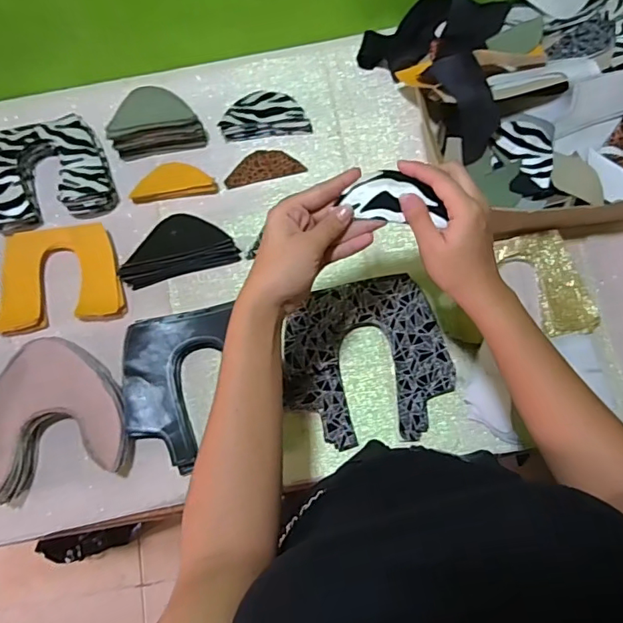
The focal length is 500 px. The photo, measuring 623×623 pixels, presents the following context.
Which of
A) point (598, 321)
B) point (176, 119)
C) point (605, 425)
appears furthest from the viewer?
point (176, 119)

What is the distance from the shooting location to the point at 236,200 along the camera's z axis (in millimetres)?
688

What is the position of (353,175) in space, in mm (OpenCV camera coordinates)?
(37, -113, 427)

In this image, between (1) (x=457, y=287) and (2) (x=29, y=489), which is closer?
(1) (x=457, y=287)

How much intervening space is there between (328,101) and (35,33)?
38.2cm

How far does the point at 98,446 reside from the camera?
0.584 metres

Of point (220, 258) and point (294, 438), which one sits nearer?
point (294, 438)

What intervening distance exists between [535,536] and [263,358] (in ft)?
0.751

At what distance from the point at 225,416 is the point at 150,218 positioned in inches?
16.33

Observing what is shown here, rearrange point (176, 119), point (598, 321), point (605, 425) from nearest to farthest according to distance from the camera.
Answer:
1. point (605, 425)
2. point (598, 321)
3. point (176, 119)

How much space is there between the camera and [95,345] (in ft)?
2.308

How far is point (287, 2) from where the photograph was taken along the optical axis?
27.18 inches

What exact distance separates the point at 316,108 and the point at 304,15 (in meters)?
0.119

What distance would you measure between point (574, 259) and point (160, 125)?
56.0 cm

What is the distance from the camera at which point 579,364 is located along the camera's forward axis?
22.22 inches

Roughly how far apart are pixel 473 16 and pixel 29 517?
0.854 metres

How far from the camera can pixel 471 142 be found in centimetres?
60.6

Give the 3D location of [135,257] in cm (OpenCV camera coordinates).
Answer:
(-22.2, -6.7, 67.2)

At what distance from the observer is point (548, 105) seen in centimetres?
61.1

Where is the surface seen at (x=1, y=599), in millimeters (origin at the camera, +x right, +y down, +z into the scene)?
(-797, 748, 1346)

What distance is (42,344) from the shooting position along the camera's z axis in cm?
62.9

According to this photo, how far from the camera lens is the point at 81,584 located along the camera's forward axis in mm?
1307

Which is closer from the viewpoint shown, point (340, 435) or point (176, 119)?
point (340, 435)
